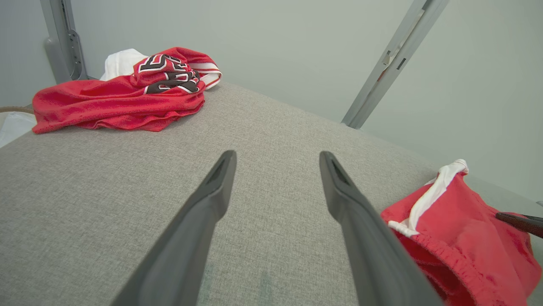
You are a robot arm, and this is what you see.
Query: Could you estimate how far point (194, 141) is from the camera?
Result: 25.9 cm
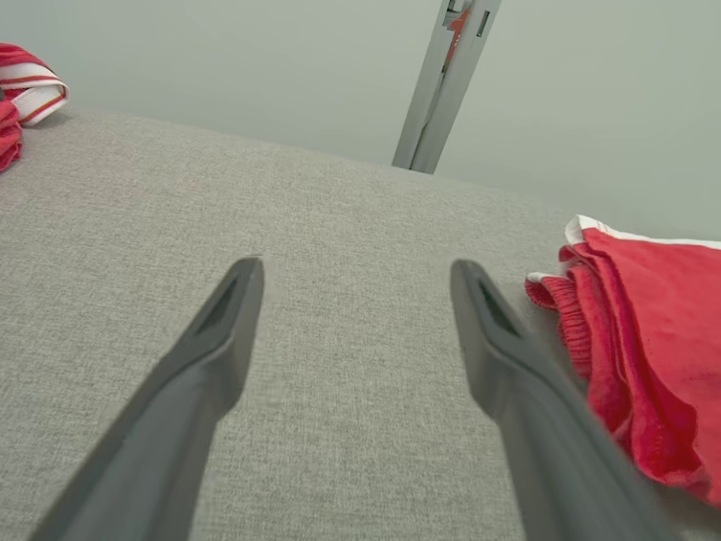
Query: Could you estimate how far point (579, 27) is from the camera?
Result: 65.9 cm
